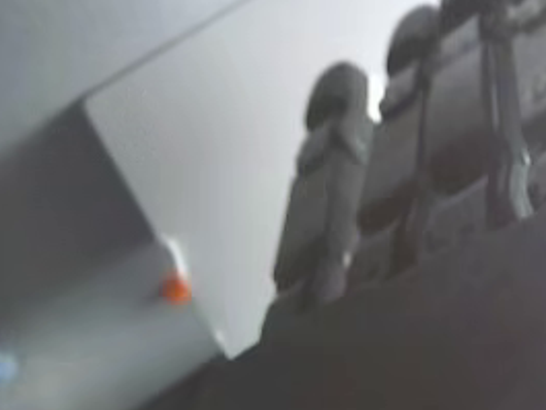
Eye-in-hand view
lens-to-spot at (237, 262) distance:
22.8 centimetres.
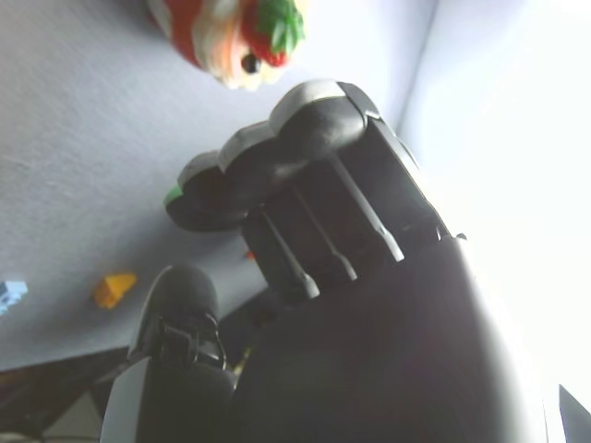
lens-to-spot at (187, 97) distance:
19.5 centimetres.
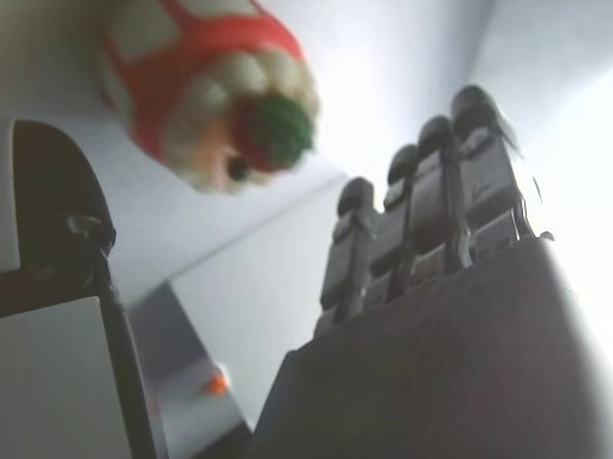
lens-to-spot at (101, 61) distance:
13.9 centimetres.
